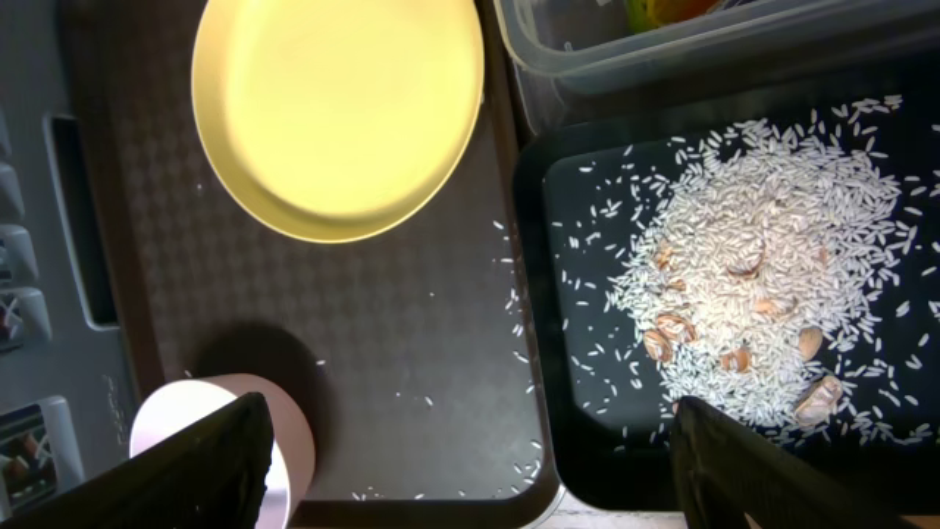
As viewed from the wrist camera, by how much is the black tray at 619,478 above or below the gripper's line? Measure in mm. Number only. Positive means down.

140

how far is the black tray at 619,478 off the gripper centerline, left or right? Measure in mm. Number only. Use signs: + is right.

82

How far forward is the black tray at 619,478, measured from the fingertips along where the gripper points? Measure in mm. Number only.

113

